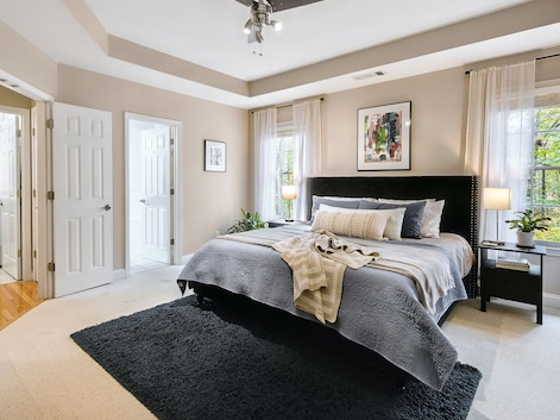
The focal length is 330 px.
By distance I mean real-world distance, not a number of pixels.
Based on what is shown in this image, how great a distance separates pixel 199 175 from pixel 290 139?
161 centimetres

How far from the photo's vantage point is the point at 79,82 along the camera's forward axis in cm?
362

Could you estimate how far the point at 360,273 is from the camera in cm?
218

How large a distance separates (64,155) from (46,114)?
0.46 m

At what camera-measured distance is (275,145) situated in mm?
5447

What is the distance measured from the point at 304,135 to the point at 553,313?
11.6 ft

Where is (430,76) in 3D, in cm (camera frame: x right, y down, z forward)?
(182, -162, 398)

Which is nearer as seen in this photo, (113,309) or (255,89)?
(113,309)

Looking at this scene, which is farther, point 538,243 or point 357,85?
point 357,85

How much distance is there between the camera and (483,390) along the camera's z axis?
6.86 feet

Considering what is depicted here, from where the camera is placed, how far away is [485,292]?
3314mm

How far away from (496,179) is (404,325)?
2.51 m

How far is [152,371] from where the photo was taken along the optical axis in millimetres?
2145

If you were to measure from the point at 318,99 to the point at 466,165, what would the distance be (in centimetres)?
224

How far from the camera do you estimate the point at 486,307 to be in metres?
3.42

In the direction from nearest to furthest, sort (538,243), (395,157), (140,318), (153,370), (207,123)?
(153,370) → (140,318) → (538,243) → (395,157) → (207,123)

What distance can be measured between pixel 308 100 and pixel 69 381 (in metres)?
4.40

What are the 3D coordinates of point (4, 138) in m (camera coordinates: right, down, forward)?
(-3.73, -0.97, 4.17)

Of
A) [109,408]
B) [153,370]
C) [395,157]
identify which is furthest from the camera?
[395,157]

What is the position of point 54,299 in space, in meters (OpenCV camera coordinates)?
(-2.42, 0.95, 3.42)

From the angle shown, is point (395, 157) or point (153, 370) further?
point (395, 157)

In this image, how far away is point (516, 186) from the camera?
11.5ft

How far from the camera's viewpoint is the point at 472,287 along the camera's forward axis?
12.0 ft
